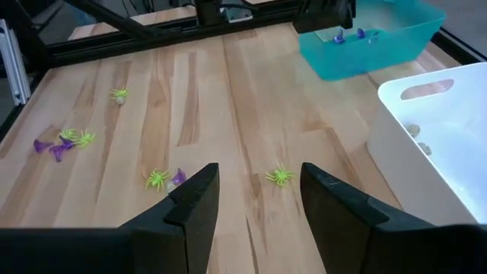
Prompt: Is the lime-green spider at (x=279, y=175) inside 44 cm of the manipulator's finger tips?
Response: yes

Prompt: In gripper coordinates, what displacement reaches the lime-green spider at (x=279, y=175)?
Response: 3.3 cm to the right; 8.8 cm down; 15.7 cm forward

